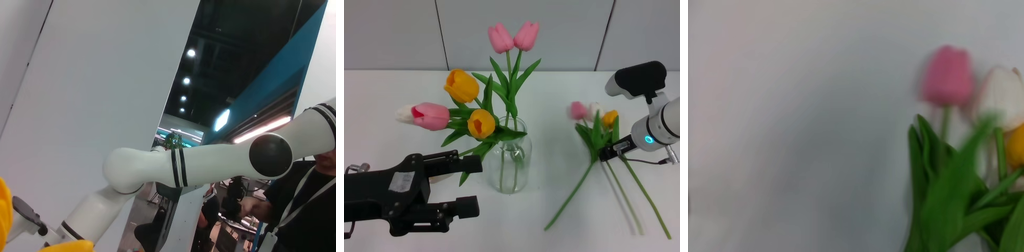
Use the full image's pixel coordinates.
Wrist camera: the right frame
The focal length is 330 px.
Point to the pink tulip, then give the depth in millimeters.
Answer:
(949,77), 253 millimeters

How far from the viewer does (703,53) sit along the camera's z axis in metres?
0.283

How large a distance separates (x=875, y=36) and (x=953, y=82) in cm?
8.0

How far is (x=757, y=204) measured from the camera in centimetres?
24.9

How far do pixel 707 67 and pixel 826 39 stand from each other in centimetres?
10.4

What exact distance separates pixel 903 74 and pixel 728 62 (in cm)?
14.9

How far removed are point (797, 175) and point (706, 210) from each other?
0.072m

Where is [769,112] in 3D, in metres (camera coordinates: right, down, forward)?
(-0.064, -0.008, 0.268)

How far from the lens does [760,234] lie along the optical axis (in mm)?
244

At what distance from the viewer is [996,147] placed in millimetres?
243

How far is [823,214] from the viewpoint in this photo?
0.248m

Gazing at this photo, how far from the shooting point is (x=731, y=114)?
26.8 cm

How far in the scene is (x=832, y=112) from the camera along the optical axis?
0.267 metres

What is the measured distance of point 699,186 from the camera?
252 mm

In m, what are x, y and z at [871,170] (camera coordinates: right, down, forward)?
(0.019, 0.038, 0.256)
